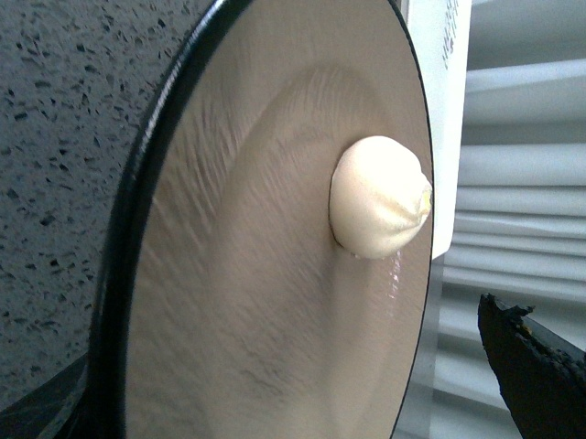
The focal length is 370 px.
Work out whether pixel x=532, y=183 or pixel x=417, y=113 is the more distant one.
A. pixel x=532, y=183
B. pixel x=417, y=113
A
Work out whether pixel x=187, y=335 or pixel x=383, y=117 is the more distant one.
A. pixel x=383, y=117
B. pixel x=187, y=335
A
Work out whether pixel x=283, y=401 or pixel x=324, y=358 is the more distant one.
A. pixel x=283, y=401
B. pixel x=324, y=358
B
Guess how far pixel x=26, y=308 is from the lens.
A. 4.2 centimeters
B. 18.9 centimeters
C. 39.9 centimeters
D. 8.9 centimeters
D
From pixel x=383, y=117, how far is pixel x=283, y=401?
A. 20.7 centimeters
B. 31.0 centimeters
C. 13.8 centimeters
C
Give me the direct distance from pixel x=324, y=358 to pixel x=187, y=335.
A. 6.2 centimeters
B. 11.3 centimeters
B
